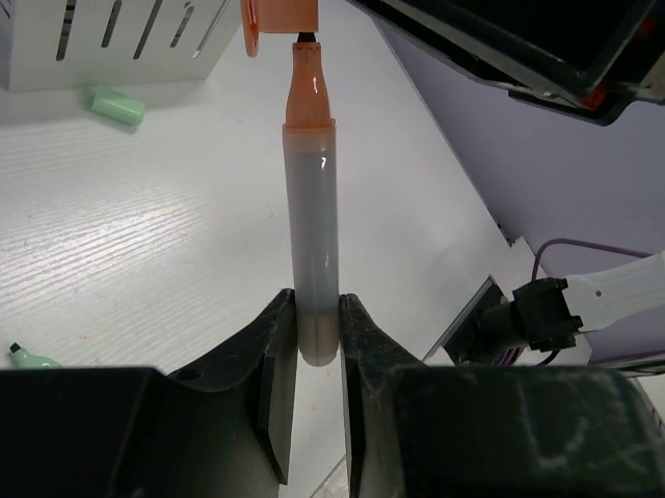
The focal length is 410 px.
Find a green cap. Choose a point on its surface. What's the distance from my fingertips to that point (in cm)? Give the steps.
Where the fingertips would meet: at (319, 299), depth ≈ 14.9 cm
Green cap: at (111, 104), depth ≈ 34.5 cm
Forward = object depth − fingertip depth = 34.5 − 14.9 = 19.6 cm
Right of the fingertips ≈ -18.6 cm
Down from the fingertips ≈ -14.5 cm
Total distance = √(forward² + right² + down²) = √(19.6² + (-18.6)² + (-14.5)²) = 30.7 cm
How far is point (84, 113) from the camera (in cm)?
34.5
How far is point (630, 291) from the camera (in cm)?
42.6
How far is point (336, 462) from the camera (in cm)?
5.7
